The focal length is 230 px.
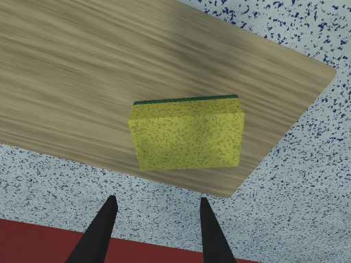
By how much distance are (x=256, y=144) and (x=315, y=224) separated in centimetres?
23.8

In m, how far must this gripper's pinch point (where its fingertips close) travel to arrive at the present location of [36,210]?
0.368

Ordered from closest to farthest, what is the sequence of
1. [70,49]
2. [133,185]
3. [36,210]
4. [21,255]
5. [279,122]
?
1. [70,49]
2. [279,122]
3. [133,185]
4. [36,210]
5. [21,255]

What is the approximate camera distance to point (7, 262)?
203.1 centimetres

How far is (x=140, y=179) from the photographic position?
1.102ft

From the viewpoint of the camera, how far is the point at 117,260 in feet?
6.408

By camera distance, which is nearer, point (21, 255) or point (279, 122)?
point (279, 122)

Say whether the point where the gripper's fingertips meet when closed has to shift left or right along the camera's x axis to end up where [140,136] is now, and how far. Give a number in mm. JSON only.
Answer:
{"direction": "left", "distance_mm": 26}

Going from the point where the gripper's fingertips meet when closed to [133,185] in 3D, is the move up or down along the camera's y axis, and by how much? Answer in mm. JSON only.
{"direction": "down", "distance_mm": 43}

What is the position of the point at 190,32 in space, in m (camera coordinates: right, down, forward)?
(0.013, -0.089, 0.205)

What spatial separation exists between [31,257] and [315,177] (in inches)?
93.98

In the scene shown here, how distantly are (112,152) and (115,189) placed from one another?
0.273 ft

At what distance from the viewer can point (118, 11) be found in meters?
0.195

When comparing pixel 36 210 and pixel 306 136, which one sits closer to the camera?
pixel 306 136

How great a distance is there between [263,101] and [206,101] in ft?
0.210

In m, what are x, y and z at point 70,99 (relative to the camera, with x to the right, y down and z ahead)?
(-0.115, -0.035, 0.251)

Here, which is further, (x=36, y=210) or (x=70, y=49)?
(x=36, y=210)

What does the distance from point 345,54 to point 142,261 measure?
2.157 meters

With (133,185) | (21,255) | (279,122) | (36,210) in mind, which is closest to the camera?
(279,122)

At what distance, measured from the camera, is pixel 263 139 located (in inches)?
11.08

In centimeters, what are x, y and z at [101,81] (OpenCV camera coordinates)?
(-7.7, -5.2, 23.6)

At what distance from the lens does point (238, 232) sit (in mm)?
427

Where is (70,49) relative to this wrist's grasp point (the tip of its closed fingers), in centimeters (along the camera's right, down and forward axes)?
(-9.0, -11.5, 9.4)

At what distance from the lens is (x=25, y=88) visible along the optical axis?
243 mm

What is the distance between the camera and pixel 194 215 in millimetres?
393

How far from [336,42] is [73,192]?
0.386 metres

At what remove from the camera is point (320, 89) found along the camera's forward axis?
238 millimetres
